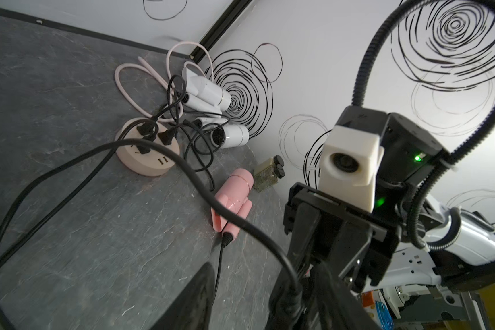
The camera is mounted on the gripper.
> How far from the tips of my gripper is the power strip at (151, 164)?
0.336 m
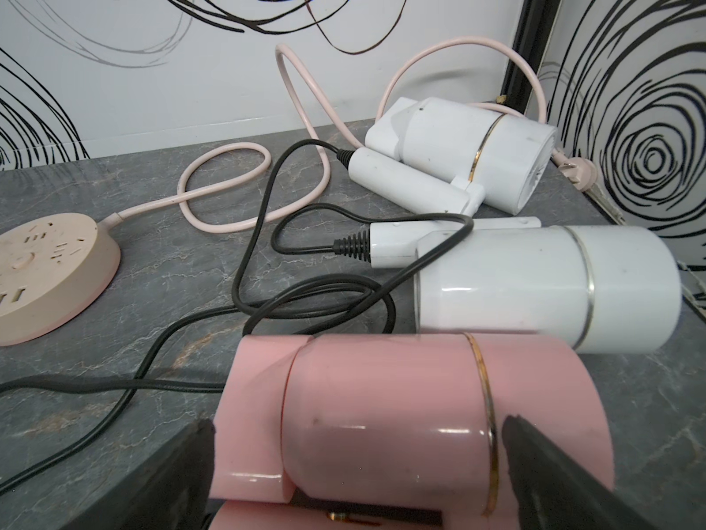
> How far from the tips of my gripper is the pink blow dryer at (355, 418)?
0.020 m
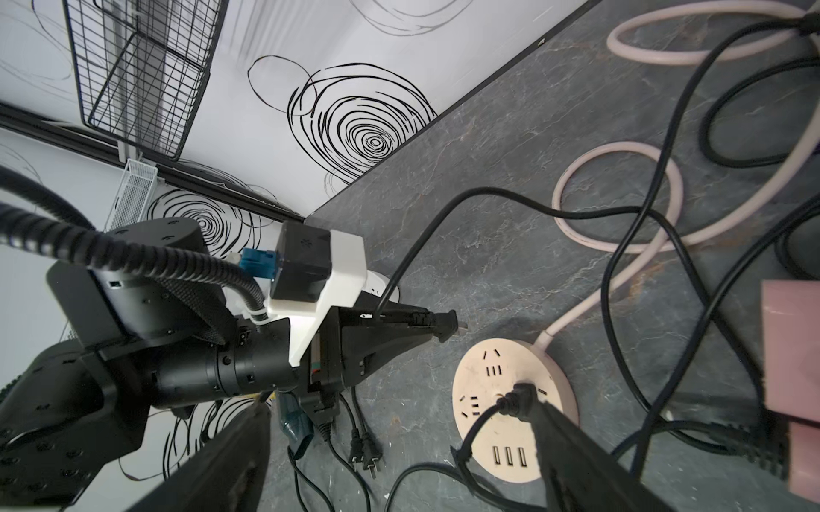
> How far from the tips of my gripper is the blue connector at (257, 263)?
0.102 m
